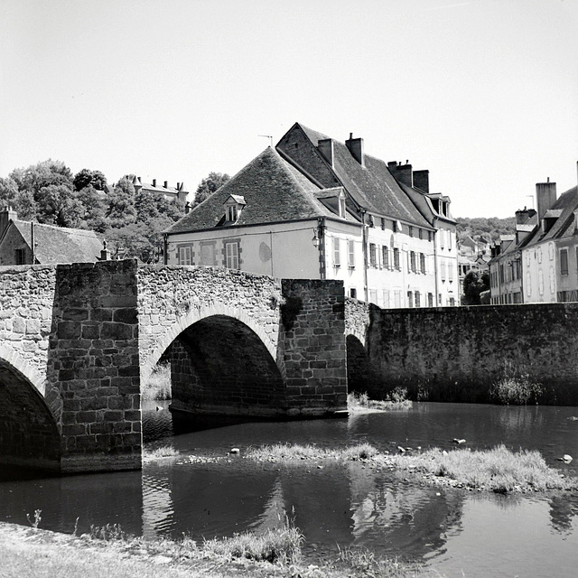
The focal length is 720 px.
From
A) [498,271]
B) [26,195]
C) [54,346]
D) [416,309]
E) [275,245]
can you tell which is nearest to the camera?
[54,346]

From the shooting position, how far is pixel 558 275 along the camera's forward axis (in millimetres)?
35062

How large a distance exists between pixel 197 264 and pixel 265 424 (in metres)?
13.0

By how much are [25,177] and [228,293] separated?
63.4 meters

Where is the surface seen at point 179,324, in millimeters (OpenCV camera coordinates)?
(-2273, 739, 15008)

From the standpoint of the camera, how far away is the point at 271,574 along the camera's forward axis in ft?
26.8

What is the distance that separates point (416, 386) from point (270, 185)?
11.1 meters

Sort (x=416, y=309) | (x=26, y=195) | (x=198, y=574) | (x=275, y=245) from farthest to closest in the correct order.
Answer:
(x=26, y=195)
(x=275, y=245)
(x=416, y=309)
(x=198, y=574)

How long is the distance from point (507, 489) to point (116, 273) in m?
7.62

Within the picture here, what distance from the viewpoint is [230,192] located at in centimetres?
3092

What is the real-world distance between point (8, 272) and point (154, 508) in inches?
174

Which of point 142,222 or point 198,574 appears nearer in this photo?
point 198,574

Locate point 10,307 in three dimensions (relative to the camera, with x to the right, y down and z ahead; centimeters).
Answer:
(-446, 30, 1160)

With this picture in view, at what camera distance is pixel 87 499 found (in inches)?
444

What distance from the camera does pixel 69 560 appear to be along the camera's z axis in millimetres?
8133

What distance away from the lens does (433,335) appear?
77.7ft

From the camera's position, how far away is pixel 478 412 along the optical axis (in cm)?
2080

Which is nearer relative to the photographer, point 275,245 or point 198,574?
point 198,574

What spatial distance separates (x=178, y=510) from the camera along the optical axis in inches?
426

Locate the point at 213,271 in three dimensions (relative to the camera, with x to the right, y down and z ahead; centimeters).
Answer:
(-169, -39, 1623)

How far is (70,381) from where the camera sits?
12.6 meters

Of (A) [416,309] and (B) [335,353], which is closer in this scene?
(B) [335,353]

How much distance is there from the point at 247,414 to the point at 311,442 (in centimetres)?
448
